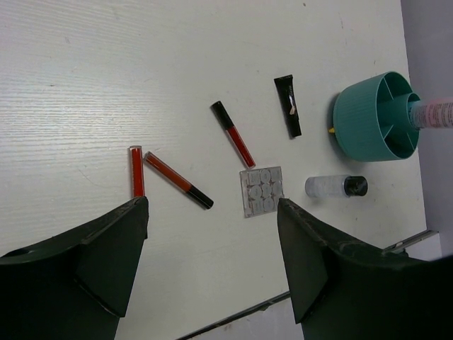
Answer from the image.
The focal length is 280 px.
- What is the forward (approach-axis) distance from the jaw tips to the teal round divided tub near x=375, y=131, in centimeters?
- In the gripper's forward direction, the gap from the tips to the teal round divided tub near x=375, y=131 measures 23.5 cm.
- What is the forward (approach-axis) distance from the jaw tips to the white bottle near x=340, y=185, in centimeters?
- In the gripper's forward direction, the gap from the tips to the white bottle near x=340, y=185 measures 16.3 cm.
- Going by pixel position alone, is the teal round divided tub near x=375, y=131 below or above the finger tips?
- In the picture, the teal round divided tub near x=375, y=131 is above the finger tips.
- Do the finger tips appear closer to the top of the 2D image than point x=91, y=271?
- Yep.
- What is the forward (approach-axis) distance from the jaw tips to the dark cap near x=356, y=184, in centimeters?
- In the gripper's forward direction, the gap from the tips to the dark cap near x=356, y=184 measures 15.6 cm.
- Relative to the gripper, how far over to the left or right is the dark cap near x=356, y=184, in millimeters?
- Laterally, the dark cap near x=356, y=184 lies away from the gripper tips by 197 mm right.
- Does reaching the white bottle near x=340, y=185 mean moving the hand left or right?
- Aligning the TCP with the white bottle near x=340, y=185 requires a shift to the right.
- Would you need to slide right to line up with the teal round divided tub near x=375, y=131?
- Yep.
